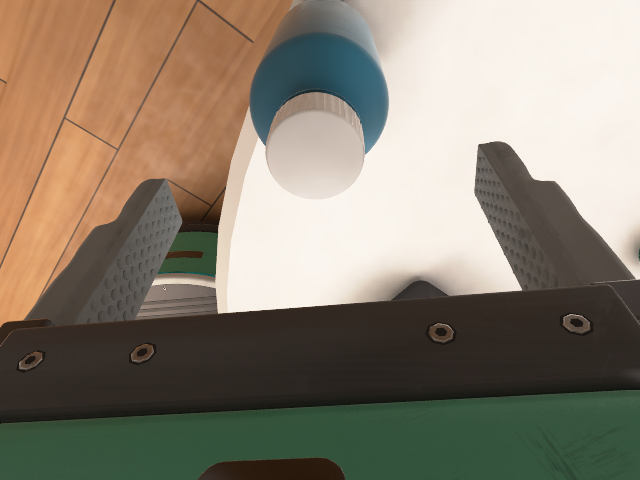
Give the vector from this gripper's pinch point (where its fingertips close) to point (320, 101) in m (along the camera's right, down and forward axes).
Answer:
(0.000, -0.023, -0.025)

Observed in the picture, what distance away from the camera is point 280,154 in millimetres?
141

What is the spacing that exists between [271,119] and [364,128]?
1.37 inches

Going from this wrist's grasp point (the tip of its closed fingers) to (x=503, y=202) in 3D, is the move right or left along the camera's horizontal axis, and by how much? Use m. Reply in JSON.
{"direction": "right", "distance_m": 0.053}

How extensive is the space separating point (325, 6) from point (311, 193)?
107 mm

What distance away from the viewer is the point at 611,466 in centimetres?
5.2

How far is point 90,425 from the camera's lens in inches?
2.60

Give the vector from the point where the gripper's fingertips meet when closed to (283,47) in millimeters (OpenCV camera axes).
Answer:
(-13, -49, -3)

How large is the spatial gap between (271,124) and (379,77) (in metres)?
0.05

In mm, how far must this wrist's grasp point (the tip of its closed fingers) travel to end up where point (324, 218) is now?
150

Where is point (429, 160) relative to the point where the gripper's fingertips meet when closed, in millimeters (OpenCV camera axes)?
(70, -31, 121)

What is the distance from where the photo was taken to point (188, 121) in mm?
1026

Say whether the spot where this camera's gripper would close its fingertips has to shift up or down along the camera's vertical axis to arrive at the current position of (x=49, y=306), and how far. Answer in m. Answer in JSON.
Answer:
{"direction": "down", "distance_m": 0.037}

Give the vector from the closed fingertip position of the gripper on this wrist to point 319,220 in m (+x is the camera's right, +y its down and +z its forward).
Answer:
(0.000, 0.006, 0.151)

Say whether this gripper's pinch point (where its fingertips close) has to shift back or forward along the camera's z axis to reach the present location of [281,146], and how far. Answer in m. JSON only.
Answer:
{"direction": "back", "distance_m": 0.024}

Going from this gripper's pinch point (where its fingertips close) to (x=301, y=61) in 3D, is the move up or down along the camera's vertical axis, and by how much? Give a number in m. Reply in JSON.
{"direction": "up", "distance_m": 0.043}

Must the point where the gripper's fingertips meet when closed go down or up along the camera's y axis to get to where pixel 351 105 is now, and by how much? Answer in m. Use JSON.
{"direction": "up", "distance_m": 0.025}

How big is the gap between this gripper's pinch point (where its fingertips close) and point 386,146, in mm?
130

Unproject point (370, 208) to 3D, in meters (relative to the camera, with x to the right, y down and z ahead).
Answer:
(0.035, -0.022, 0.308)

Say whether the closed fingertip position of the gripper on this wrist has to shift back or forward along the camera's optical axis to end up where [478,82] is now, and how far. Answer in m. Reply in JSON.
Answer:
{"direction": "forward", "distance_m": 0.092}
